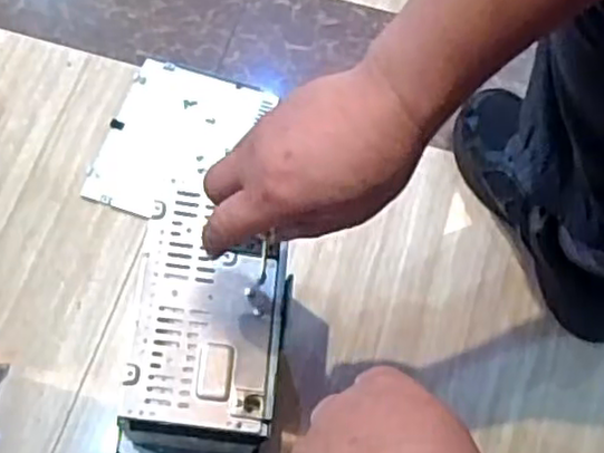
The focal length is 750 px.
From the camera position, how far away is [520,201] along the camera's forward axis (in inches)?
26.58

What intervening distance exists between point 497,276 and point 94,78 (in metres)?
0.479

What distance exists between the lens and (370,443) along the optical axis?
0.971 ft

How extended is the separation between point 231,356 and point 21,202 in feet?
1.228

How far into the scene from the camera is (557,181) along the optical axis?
0.617 m

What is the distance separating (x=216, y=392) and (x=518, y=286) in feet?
1.173

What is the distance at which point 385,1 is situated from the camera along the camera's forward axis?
869 millimetres

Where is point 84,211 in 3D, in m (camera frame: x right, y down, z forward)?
(-0.224, -0.015, 0.756)

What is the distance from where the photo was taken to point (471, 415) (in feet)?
2.215

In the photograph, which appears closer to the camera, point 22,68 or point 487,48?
point 487,48

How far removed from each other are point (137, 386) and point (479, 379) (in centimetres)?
34.1

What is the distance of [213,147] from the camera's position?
2.566 feet

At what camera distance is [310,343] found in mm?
710

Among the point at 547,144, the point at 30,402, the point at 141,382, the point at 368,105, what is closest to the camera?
the point at 368,105

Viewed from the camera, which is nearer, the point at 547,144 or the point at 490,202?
the point at 547,144

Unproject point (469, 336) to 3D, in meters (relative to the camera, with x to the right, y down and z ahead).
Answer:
(0.156, 0.104, 0.705)

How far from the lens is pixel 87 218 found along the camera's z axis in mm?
754

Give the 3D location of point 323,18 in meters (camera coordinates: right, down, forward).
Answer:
(0.023, -0.232, 0.854)

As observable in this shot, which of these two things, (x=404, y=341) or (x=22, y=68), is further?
(x=22, y=68)

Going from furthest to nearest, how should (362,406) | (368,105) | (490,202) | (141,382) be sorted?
(490,202)
(141,382)
(368,105)
(362,406)

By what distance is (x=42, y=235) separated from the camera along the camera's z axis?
2.461ft

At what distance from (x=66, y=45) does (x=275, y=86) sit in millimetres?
248

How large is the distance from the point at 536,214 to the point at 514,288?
0.097 metres
